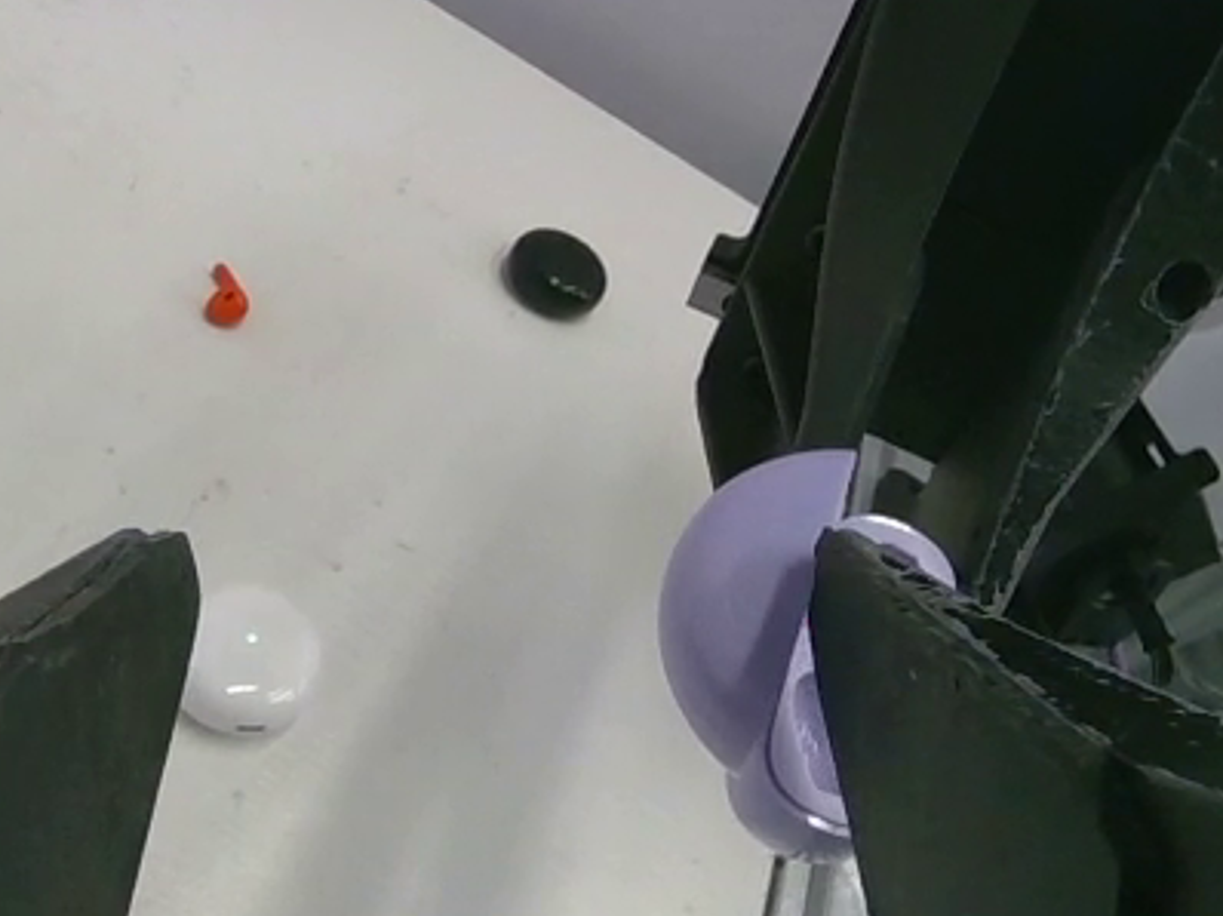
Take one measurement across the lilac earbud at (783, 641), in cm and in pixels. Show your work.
True span ≈ 4.7 cm
Edge pixels: (728, 787), (854, 457)
Span in pixels = √((854 - 728)² + (787 - 457)²) = 353 px
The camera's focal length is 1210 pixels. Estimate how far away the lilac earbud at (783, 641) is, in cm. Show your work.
Depth = focal length × true span / span in pixels = 1210 × 4.7 / 353 = 16.1 cm
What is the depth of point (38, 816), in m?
0.104
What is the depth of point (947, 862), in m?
0.101
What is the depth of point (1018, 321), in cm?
20.7
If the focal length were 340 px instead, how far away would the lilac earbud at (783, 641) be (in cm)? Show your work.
Depth = focal length × true span / span in pixels = 340 × 4.7 / 353 = 4.5 cm
